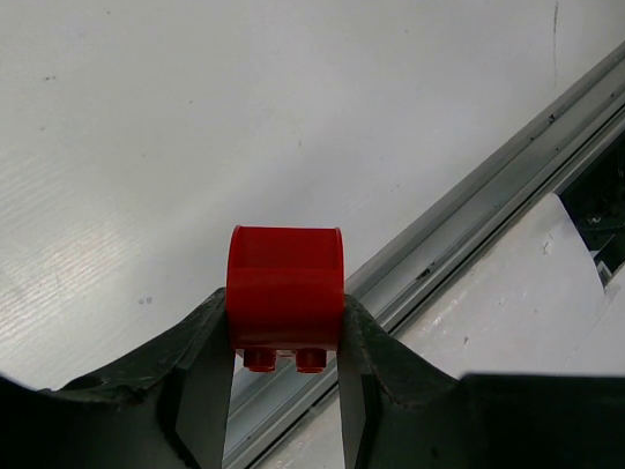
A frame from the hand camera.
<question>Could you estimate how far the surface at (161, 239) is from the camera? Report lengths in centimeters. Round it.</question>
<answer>32 cm</answer>
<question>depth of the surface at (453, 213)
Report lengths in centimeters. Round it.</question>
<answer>42 cm</answer>
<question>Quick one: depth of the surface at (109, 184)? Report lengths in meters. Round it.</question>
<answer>0.31 m</answer>
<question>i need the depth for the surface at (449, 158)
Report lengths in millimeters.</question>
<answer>411 mm</answer>
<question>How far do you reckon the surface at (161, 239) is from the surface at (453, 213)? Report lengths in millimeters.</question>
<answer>258 mm</answer>
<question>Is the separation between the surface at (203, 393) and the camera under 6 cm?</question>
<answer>No</answer>
